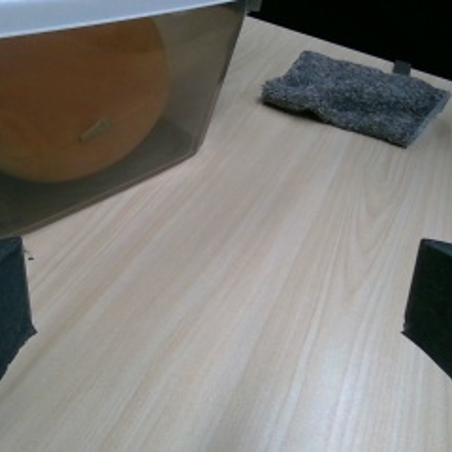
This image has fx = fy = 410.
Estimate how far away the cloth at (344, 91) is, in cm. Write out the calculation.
Actual size ~ 15.1 cm
Edge pixels: (284, 73), (432, 119)
Size in the image = sqrt((432 - 284)**2 + (119 - 73)**2) = 155 px
Depth = focal length * actual size / size in the image = 410 * 15.1 / 155 = 39.9 cm
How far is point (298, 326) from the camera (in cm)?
22.2
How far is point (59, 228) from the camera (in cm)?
24.9
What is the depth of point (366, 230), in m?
0.286
